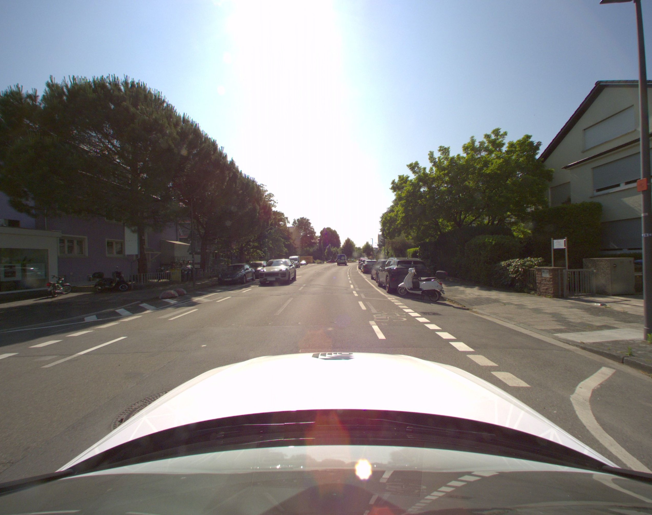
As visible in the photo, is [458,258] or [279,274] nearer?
[458,258]

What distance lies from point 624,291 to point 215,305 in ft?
45.3

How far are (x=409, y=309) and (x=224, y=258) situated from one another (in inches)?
1540

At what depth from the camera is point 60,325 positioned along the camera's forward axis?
6927 millimetres

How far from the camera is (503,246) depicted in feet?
38.8

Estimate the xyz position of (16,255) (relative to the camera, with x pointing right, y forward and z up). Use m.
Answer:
(-17.62, 14.44, 0.09)

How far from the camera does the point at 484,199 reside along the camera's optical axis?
14116mm

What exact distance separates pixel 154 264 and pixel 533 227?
30.4 m

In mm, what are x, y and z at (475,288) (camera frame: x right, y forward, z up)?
(6718, 11213, -1393)

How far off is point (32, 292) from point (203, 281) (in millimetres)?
9007

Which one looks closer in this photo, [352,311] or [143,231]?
[352,311]

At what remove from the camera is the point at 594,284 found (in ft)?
28.5

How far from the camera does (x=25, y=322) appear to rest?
748 centimetres

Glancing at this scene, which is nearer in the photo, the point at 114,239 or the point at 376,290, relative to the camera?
the point at 376,290

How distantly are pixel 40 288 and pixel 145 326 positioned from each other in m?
13.4

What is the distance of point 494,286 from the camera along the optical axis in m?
11.3

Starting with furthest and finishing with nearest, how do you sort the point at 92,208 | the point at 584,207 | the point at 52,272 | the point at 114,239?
the point at 114,239 > the point at 52,272 > the point at 92,208 > the point at 584,207

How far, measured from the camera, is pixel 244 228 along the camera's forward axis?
2230 cm

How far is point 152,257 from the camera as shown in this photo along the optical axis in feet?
80.1

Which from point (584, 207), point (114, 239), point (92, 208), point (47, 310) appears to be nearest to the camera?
point (47, 310)

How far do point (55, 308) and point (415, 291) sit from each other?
44.4 feet

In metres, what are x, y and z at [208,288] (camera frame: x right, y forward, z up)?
(-7.68, 16.32, -1.96)

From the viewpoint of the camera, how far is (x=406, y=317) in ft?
20.9
